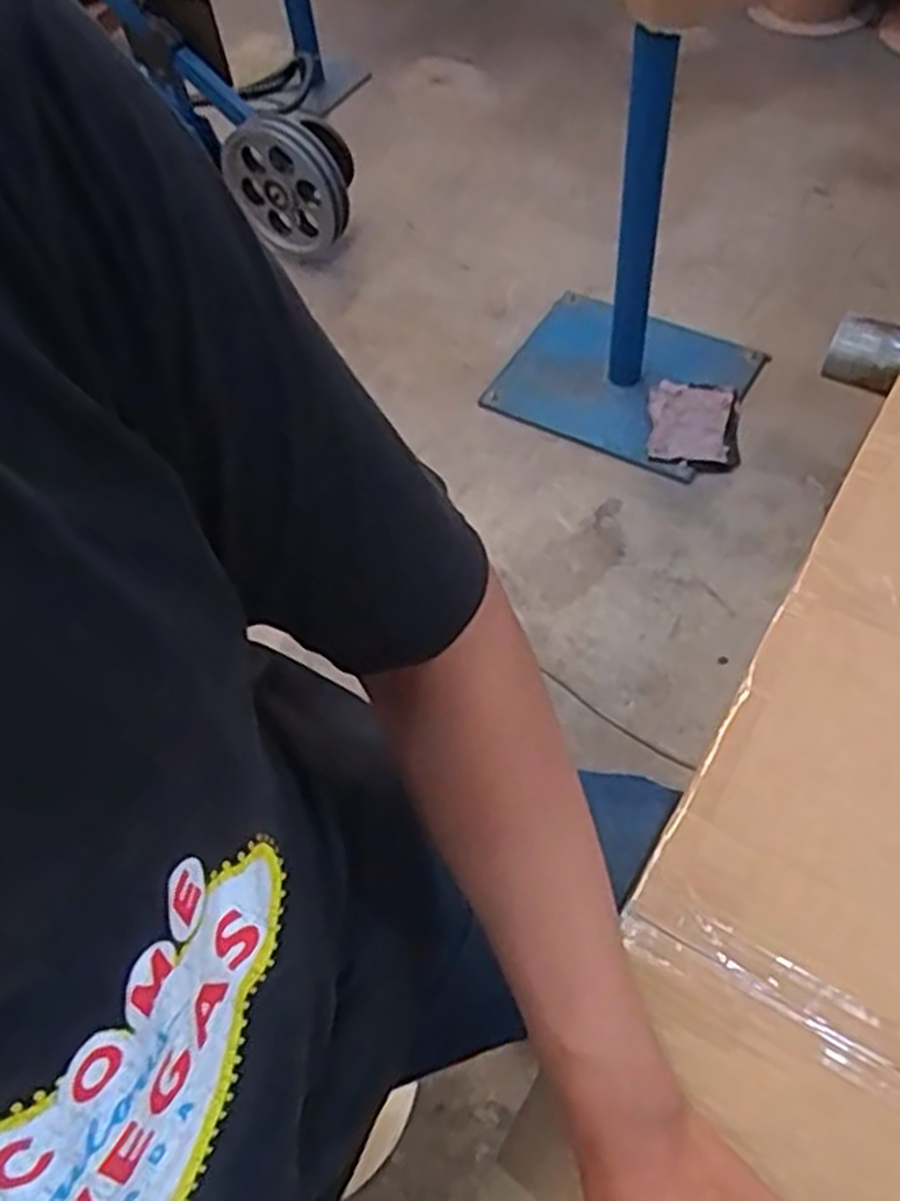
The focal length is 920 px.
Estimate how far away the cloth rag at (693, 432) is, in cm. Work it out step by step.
Endpoints: (649, 425), (738, 425)
Actual size ≈ 16.5 cm
Apparent size = 738 - 649 = 89 px
Distance from the camera = focal length × actual size / apparent size = 920 × 16.5 / 89 = 170.6 cm
